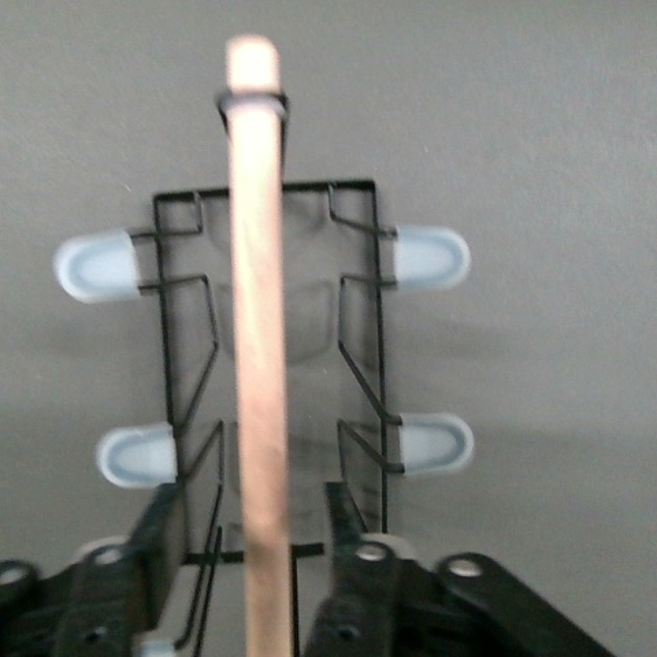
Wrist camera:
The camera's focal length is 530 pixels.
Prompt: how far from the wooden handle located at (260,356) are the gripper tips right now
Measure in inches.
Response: 2.3 inches.

